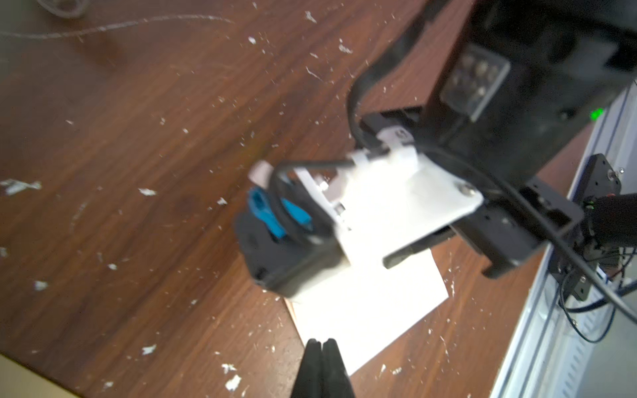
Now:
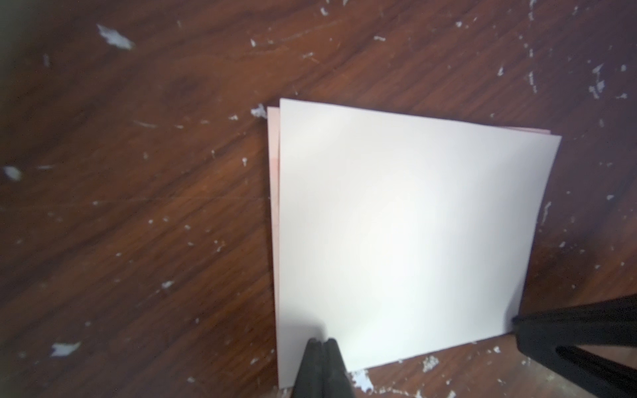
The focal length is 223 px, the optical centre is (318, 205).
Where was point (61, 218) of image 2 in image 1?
[137, 282]
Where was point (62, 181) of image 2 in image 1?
[134, 264]
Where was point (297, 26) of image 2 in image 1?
[231, 155]
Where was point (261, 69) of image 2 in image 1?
[218, 181]
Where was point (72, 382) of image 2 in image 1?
[155, 367]
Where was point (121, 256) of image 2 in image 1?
[168, 293]
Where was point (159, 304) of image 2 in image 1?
[192, 313]
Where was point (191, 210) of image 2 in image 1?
[198, 260]
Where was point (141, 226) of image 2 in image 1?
[175, 275]
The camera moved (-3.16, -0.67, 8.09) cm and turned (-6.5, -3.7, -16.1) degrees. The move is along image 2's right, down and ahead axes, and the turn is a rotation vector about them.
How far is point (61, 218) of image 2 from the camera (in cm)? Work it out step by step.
Match in image 1: (137, 282)
Lens distortion: small
Without the rotation = (137, 282) rotated by (6.5, 3.7, 16.1) degrees = (153, 205)
Parallax in x = 153 - 61 = 92 px
Pixels from centre = 153 - 318 = -165 px
Depth = (focal length * move right - pixels from centre * move ahead) / parallax = (223 * (-3.16) - (-165) * 8.09) / 92 = (-704.68 - (-1334.85)) / 92 = 630.17 / 92 = 6.8 cm
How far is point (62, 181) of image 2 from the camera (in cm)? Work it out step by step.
Match in image 1: (134, 264)
Lens distortion: small
Without the rotation = (134, 264) rotated by (6.5, 3.7, 16.1) degrees = (154, 188)
Parallax in x = 154 - 62 = 92 px
Pixels from centre = 154 - 318 = -164 px
Depth = (focal length * move right - pixels from centre * move ahead) / parallax = (223 * (-3.16) - (-164) * 8.09) / 92 = (-704.68 - (-1326.76)) / 92 = 622.08 / 92 = 6.8 cm
